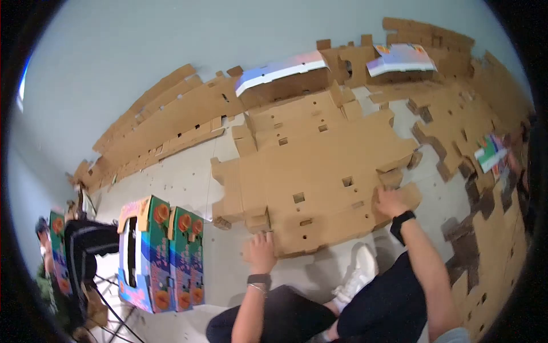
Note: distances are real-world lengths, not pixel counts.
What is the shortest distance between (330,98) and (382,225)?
1.849 ft

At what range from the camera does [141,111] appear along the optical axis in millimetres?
924

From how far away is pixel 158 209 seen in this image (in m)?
0.486

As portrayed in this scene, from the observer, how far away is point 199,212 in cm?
76.7

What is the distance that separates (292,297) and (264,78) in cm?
87.1

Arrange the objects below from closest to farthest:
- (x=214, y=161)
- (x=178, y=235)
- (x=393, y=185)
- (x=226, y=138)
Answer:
(x=393, y=185), (x=178, y=235), (x=214, y=161), (x=226, y=138)

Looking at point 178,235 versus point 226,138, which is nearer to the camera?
point 178,235

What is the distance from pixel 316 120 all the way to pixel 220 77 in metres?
0.581

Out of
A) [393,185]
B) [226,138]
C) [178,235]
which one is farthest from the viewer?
[226,138]

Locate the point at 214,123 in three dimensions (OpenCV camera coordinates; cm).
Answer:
(-38.1, -27.8, 104.1)

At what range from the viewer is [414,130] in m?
0.587

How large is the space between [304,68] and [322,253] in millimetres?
766

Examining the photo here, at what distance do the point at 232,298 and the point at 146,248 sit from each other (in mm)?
389

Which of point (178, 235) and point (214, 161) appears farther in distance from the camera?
point (214, 161)

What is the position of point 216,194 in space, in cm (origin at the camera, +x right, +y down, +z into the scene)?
(-27.8, 12.7, 80.0)

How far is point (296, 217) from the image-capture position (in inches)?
21.30

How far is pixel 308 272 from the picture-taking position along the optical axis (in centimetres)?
50.4

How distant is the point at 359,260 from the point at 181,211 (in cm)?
62.0

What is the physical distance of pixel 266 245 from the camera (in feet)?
1.562

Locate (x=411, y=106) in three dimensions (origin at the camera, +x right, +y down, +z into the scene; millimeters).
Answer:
(711, -315, 660)

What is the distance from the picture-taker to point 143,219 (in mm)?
436

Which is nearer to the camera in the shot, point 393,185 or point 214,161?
point 393,185

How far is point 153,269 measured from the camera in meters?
0.374
